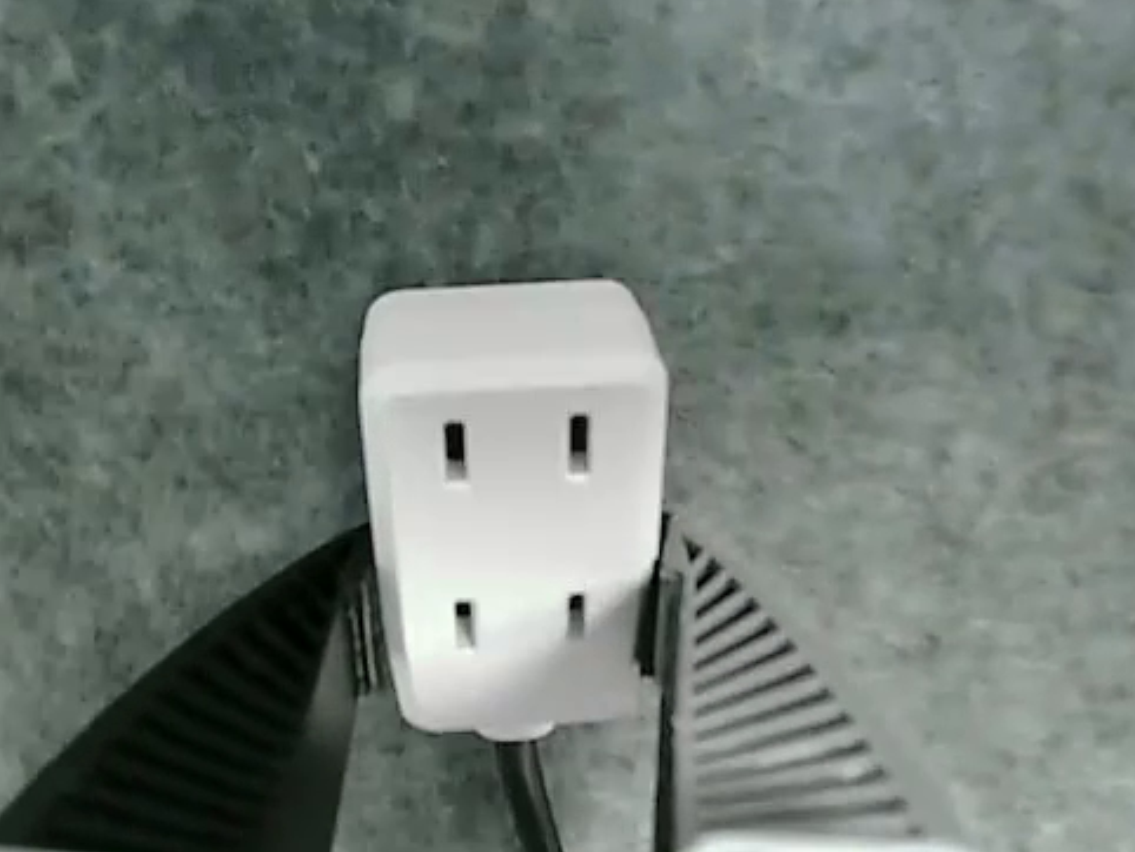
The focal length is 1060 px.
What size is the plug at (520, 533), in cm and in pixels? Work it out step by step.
Physical span ~ 5.4 cm
Opposite edges: (509, 286), (530, 738)
Span in pixels = sqrt((530 - 509)**2 + (738 - 286)**2) = 452 px
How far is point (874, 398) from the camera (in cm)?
12.6
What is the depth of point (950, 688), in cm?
14.3
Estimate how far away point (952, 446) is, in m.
0.13
